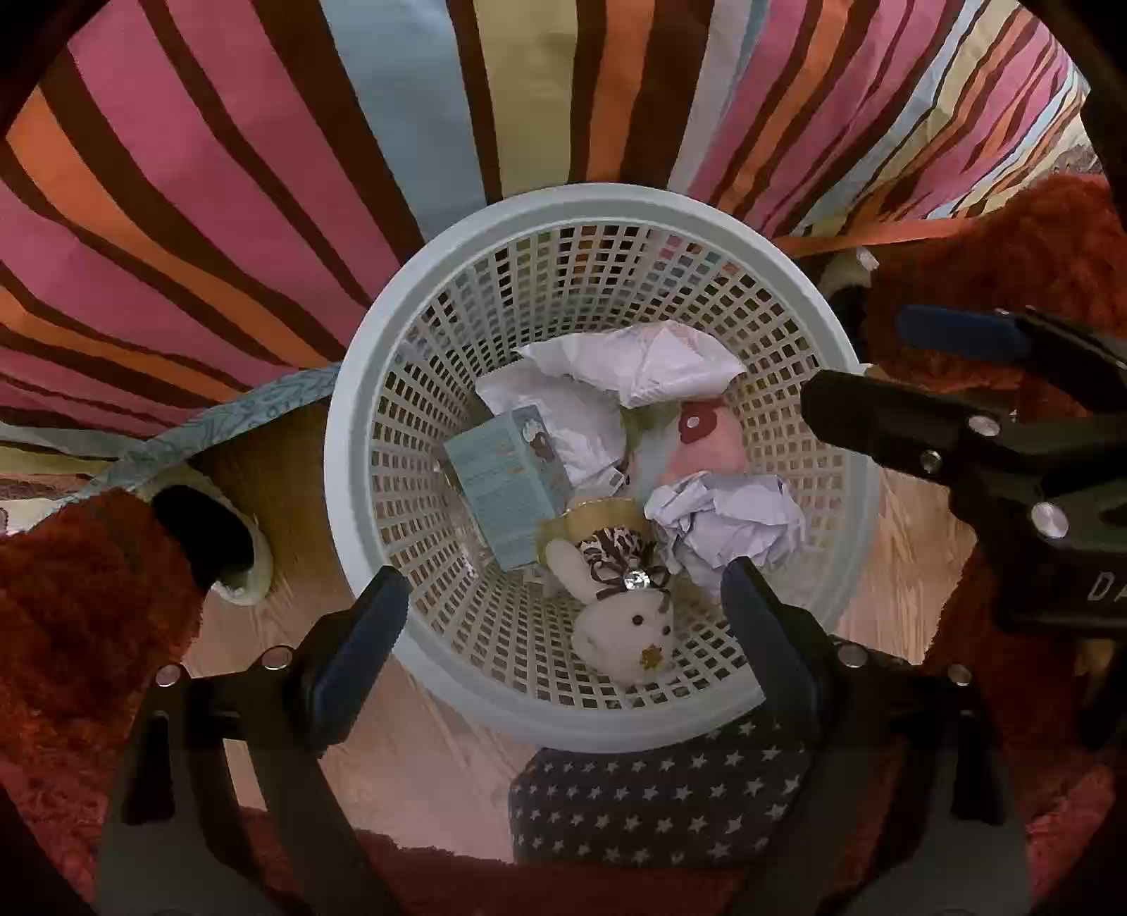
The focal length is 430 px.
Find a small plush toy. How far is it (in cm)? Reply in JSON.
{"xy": [624, 624], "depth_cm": 18.0}
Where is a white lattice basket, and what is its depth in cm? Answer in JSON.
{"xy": [542, 265], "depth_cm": 19.0}
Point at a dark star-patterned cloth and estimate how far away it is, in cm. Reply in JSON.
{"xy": [710, 800], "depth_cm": 14.0}
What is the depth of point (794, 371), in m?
0.205
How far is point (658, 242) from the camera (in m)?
0.188
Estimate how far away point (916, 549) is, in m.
0.419
